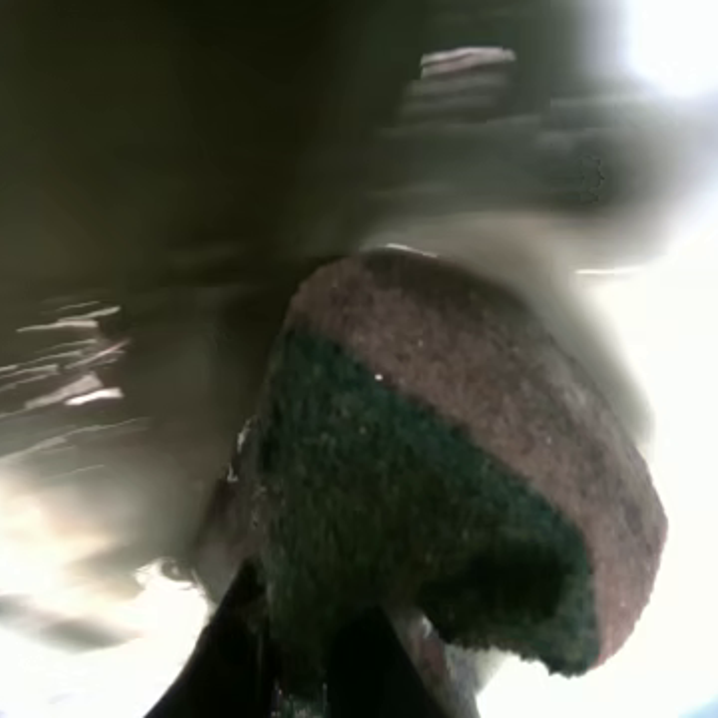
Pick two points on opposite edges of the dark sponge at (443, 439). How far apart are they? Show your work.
Actual size ≈ 4.7 cm
Opposite edges: (441, 261), (446, 640)
Apparent size = sqrt((446 - 441)^2 + (640 - 261)^2) = 379 px
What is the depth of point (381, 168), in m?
0.068
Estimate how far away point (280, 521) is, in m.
0.072
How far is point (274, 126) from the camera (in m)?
0.065
